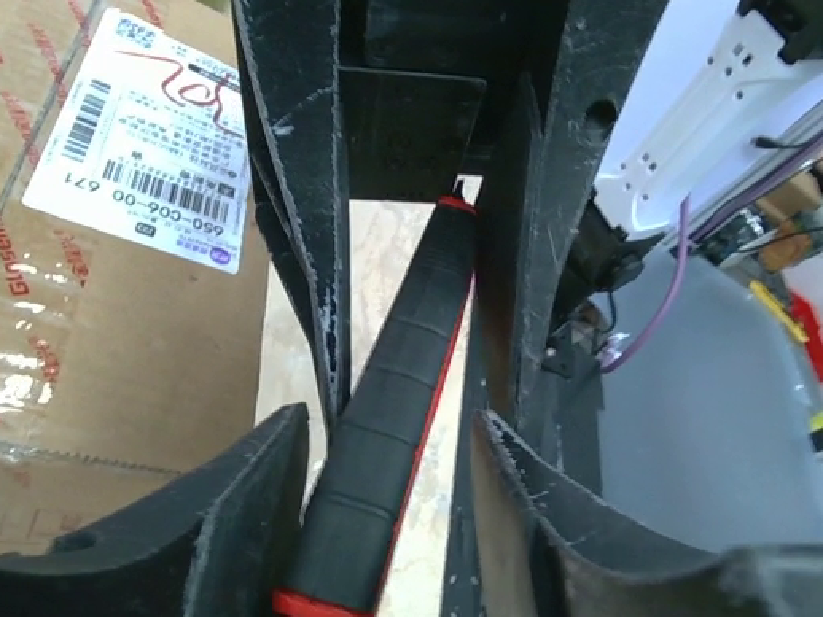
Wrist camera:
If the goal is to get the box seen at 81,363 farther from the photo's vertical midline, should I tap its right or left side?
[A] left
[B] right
[B]
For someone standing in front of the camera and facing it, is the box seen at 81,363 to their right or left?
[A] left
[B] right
[B]
